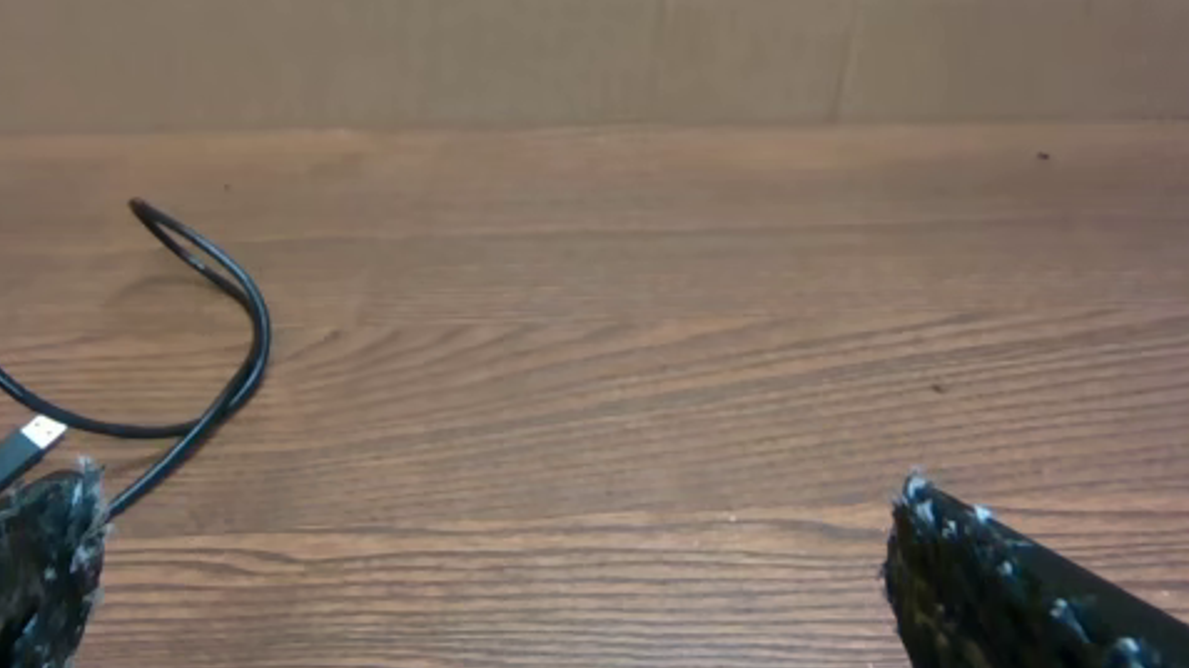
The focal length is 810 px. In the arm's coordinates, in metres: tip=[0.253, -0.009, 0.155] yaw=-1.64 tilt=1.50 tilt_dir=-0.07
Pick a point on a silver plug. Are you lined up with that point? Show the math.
Silver plug: at (41, 439)
Going straight down, the gripper lands: below the image
Gap right in the image: about -0.182 m
Gap up in the image: about 0.174 m
Image right, in the arm's axes = (cos(yaw), sin(yaw)) = (cos(-1.64), sin(-1.64)) = (-0.069, -0.998)
Image up, in the arm's axes = (-sin(yaw), cos(yaw)) = (0.998, -0.069)
Move = gap right * image right + gap up * image up = -0.182 * (-0.069, -0.998) + 0.174 * (0.998, -0.069) = (0.186, 0.170) m
Target = tip + move = (0.253, -0.009) + (0.186, 0.170) = (0.439, 0.161) m
Distance to move = sqrt(0.186^2 + 0.170^2) = 0.252 m
Lined up (within 0.02 m)? 0.252 >= 0.02, so no
